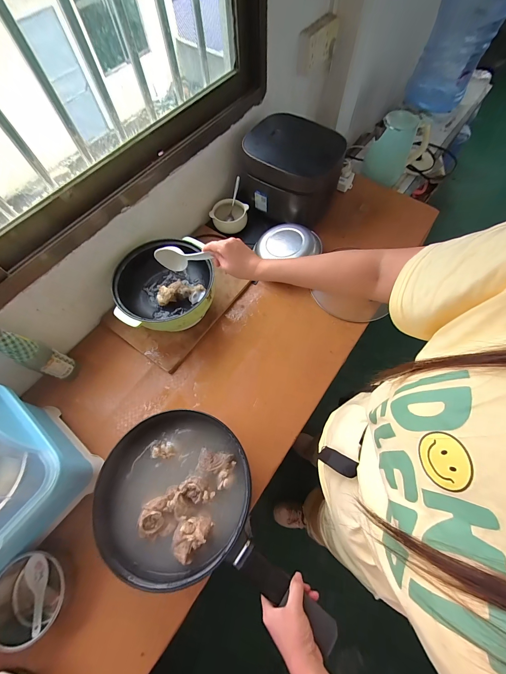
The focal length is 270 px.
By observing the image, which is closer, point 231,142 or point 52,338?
point 52,338

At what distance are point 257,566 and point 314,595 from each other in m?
0.102

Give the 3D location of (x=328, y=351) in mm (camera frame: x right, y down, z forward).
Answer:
(200, 39, 705)

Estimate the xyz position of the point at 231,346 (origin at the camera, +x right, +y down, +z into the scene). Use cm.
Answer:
(-5.6, 2.6, 71.7)

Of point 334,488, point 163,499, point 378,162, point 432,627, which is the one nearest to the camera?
point 432,627

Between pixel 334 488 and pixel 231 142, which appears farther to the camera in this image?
pixel 231 142

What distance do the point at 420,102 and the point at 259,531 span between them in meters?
2.096

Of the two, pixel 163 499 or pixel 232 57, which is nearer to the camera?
pixel 163 499

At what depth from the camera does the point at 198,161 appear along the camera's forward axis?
742 millimetres

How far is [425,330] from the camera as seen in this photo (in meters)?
0.295

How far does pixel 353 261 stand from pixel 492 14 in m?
1.240

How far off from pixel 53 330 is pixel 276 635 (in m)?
0.731

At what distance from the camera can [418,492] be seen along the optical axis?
0.203 metres

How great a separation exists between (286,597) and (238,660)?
1316 mm

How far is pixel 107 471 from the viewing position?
1.713 ft

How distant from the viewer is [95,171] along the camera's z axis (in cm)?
58.8

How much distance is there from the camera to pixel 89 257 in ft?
2.061

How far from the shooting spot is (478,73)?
1.071m

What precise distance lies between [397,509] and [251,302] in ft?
2.030

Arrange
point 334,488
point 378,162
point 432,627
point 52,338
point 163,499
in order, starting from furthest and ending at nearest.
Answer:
point 378,162 → point 52,338 → point 163,499 → point 334,488 → point 432,627

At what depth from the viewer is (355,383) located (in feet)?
4.597

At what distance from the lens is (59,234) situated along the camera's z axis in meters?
0.594

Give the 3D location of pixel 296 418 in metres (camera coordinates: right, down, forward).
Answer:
(0.107, 0.200, 0.656)
